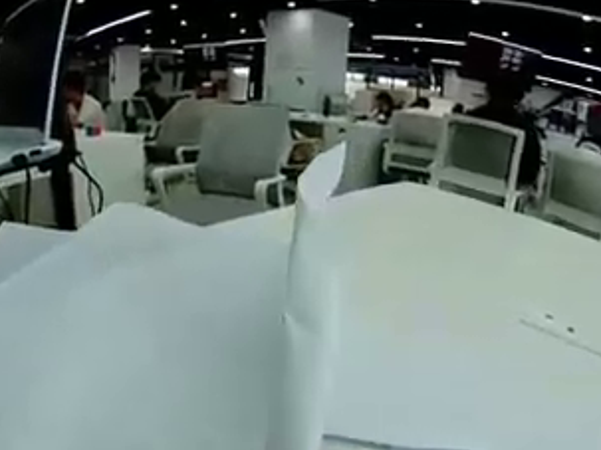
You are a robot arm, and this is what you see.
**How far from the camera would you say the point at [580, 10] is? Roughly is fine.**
~369cm.

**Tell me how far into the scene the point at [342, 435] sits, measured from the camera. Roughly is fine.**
~24cm.

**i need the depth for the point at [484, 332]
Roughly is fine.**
~38cm.

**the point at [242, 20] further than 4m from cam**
Yes.

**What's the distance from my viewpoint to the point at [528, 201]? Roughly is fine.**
~219cm.

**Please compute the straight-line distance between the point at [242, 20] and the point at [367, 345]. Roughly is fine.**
~641cm.

